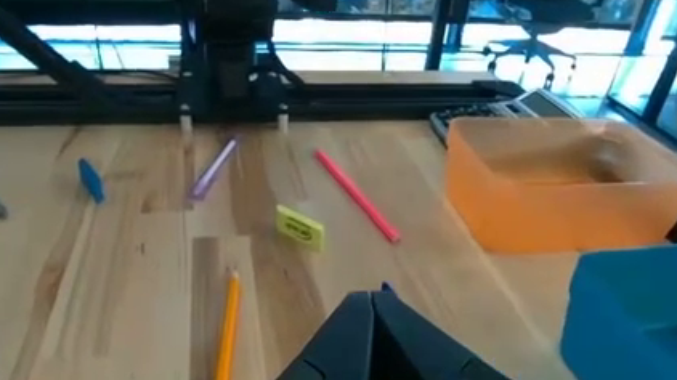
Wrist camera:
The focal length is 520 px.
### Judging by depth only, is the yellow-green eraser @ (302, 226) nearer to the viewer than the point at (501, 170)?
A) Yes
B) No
A)

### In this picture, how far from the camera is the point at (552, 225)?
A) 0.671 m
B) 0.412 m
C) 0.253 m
B)

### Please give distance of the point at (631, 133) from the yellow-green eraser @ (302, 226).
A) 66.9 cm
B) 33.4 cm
B)

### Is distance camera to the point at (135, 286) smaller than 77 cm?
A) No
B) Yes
B)

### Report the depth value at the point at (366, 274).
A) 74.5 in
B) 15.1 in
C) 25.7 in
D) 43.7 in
B)

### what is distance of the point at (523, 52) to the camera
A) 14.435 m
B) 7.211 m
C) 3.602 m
C)

